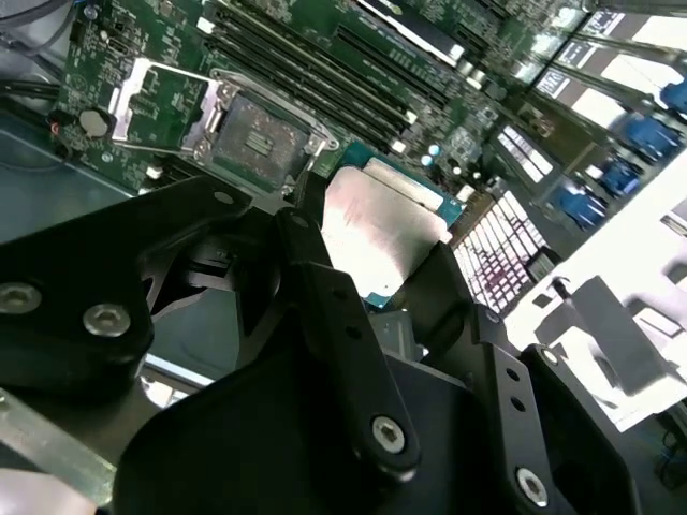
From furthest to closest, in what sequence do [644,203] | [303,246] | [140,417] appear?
[644,203] → [303,246] → [140,417]

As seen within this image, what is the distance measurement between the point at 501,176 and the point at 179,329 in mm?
243

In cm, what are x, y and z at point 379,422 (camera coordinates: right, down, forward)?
(0.6, 2.5, 6.4)

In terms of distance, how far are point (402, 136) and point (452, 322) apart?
20.7 cm

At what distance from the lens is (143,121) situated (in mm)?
318

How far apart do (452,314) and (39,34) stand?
35.2 centimetres

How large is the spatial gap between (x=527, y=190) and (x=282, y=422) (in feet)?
0.702

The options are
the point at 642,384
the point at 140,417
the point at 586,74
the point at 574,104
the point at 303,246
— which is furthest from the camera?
the point at 574,104

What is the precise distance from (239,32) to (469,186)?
19.3 centimetres

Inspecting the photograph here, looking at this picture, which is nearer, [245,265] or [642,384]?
[245,265]

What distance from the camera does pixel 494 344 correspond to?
101 millimetres

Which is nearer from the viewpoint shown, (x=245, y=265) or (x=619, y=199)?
(x=245, y=265)

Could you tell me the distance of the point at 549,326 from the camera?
39.4cm

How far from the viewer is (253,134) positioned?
1.036ft

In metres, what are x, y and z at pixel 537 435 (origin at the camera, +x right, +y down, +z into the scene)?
(0.036, 0.034, 0.078)

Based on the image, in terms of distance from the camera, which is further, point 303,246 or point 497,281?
point 497,281

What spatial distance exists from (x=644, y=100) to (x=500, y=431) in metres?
0.194

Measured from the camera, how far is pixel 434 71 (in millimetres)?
290

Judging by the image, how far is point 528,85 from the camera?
293mm

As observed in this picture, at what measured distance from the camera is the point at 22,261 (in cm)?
6.5

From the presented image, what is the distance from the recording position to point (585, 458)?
8.7 centimetres

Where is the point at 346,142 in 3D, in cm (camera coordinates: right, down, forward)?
(0.3, -8.4, 32.0)

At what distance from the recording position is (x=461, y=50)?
0.227 metres
